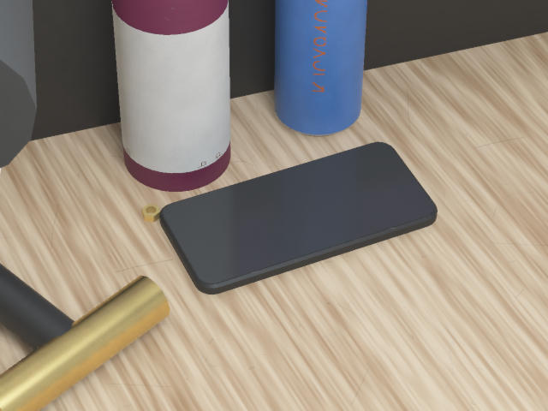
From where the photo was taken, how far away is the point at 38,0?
93.1cm

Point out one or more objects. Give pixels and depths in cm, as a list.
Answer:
- nut (149, 210): 95.3 cm

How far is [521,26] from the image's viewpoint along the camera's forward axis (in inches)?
42.00

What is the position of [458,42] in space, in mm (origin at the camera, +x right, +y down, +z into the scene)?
(118, -104, 1058)

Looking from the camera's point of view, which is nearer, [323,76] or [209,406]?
[209,406]

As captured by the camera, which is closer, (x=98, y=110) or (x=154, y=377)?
(x=154, y=377)

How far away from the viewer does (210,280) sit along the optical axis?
2.970 ft

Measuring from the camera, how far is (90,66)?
38.36 inches

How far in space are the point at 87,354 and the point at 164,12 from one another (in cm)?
18.4

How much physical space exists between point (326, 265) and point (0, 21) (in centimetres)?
44.1

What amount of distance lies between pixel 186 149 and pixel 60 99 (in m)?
0.091

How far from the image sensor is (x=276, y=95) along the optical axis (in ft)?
3.281

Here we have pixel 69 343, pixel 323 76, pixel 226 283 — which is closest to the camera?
pixel 69 343

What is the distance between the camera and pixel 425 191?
38.15 inches

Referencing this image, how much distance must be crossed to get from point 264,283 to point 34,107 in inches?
16.45

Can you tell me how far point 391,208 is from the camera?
94.7cm

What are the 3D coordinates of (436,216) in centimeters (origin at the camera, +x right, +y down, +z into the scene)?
(9.3, 0.6, 94.8)

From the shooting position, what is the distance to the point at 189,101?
921 millimetres
